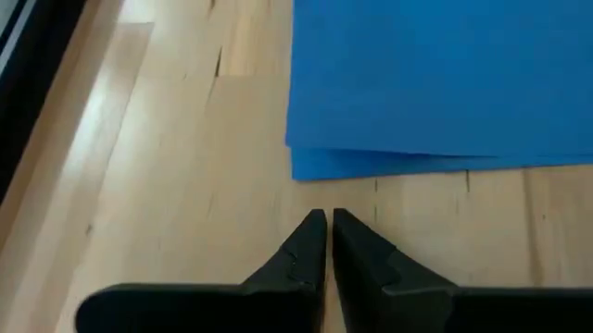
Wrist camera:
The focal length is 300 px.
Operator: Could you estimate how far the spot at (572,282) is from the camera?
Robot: 9.1 cm or so.
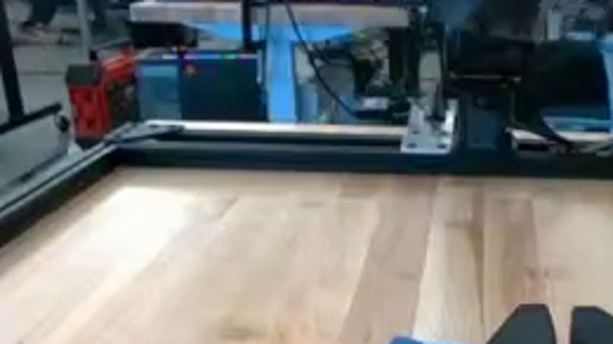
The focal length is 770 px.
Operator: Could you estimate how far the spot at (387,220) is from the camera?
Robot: 66.1 cm or so.
